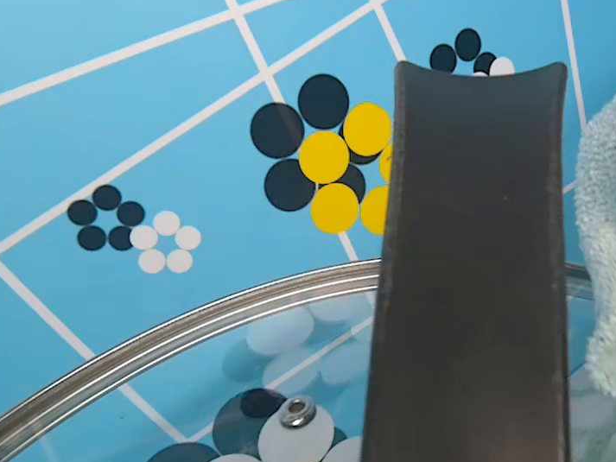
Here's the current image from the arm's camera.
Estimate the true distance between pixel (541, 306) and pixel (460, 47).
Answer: approx. 13.5 in
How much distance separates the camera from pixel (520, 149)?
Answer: approx. 4.0 in
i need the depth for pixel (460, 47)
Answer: approx. 15.6 in
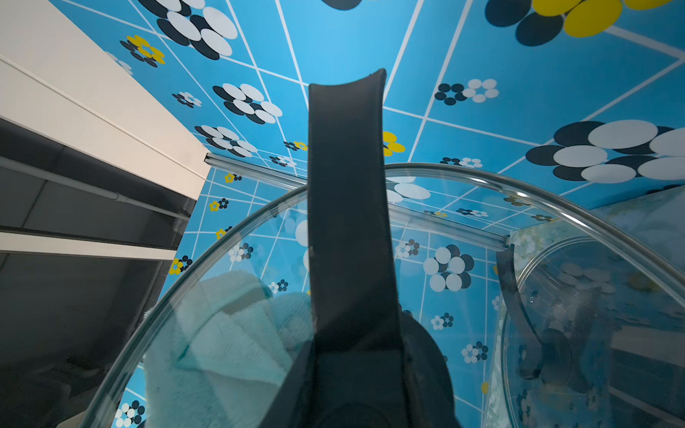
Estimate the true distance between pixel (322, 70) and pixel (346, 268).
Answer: approx. 12.9 in
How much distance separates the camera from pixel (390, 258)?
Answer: approx. 3.7 in
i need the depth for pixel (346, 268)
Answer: approx. 3.7 in
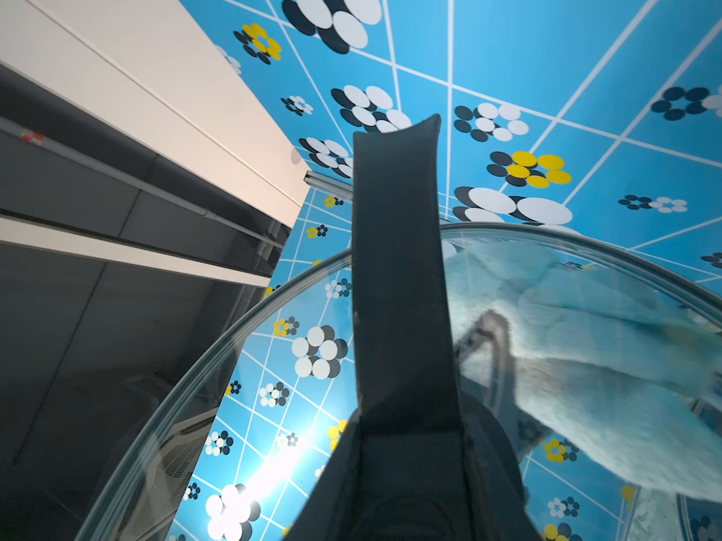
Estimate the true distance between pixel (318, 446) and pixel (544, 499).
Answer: approx. 20.9 in
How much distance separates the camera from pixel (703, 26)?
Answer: approx. 6.8 in
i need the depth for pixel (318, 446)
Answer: approx. 31.0 in
